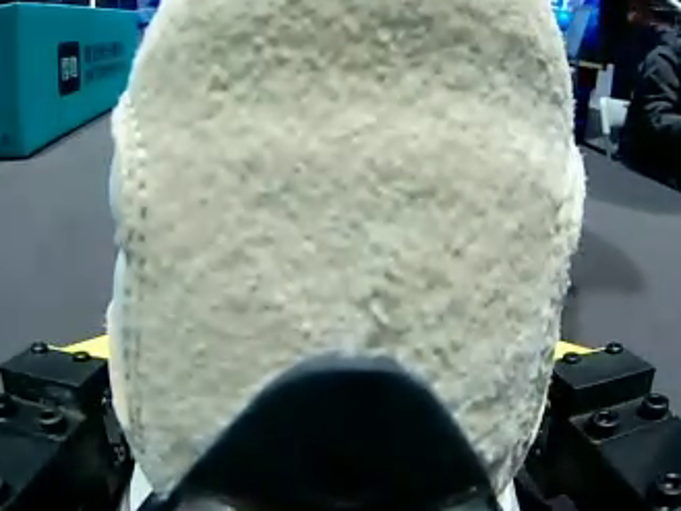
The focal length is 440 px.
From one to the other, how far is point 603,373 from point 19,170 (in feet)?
1.284

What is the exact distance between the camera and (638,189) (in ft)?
1.095

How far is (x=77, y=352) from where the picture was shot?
7.4 cm

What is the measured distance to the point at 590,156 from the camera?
43.0 cm

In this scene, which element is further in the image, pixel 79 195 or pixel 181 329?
pixel 79 195

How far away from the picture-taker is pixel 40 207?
235 millimetres

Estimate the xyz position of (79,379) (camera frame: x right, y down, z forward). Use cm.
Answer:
(-4.5, 2.4, 6.6)

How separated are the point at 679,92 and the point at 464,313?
5.074 ft

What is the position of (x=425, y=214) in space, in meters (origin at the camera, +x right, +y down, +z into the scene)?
(0.009, -0.004, 0.045)

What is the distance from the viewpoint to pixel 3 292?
0.506 ft

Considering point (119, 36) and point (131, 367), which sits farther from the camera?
point (119, 36)

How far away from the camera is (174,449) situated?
2.00 inches

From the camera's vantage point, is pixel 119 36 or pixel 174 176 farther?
pixel 119 36

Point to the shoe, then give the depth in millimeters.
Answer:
(342,154), 43 millimeters

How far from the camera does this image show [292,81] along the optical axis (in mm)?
43

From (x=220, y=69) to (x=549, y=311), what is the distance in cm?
4.9

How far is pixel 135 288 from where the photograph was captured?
4.8cm

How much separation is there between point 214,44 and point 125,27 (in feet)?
2.041
